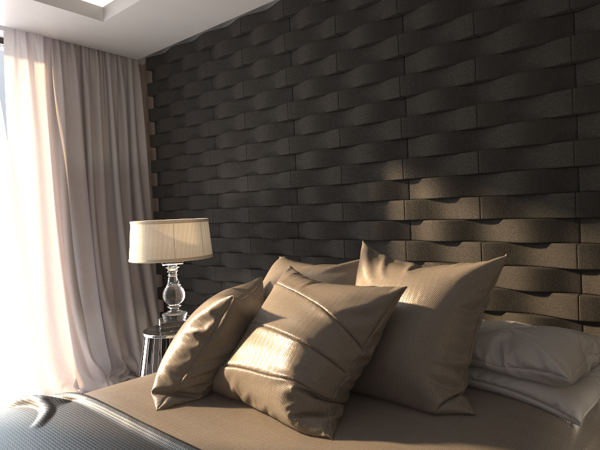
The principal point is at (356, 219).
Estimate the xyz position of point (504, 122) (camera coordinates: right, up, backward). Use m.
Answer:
(0.62, 0.41, -2.17)

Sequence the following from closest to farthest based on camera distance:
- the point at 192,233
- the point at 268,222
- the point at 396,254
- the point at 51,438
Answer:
1. the point at 51,438
2. the point at 396,254
3. the point at 192,233
4. the point at 268,222

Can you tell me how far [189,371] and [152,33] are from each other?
2602mm

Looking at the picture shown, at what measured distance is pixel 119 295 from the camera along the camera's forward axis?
3.87 metres

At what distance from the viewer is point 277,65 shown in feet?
10.1

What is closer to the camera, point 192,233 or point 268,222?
point 192,233

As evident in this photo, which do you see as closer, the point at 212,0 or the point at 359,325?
the point at 359,325

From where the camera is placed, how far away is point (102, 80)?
3.85 m

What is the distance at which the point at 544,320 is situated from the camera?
6.85ft

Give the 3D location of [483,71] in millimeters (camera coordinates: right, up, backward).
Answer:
(544, 636, -2204)

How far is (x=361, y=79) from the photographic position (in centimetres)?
264

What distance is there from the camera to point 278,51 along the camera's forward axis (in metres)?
3.05

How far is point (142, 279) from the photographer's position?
4.04 meters

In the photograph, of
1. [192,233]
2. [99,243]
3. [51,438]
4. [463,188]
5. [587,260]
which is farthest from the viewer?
[99,243]

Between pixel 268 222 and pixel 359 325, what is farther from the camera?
pixel 268 222

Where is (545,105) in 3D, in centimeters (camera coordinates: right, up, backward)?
(76, 46, -206)

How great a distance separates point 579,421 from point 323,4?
2336mm

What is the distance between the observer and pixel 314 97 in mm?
2898

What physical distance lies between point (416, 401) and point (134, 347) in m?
2.86

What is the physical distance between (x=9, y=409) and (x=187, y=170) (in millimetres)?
2184

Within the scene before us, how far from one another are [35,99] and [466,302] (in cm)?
321

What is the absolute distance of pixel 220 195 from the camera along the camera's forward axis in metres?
3.52

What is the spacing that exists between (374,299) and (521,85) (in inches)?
43.5
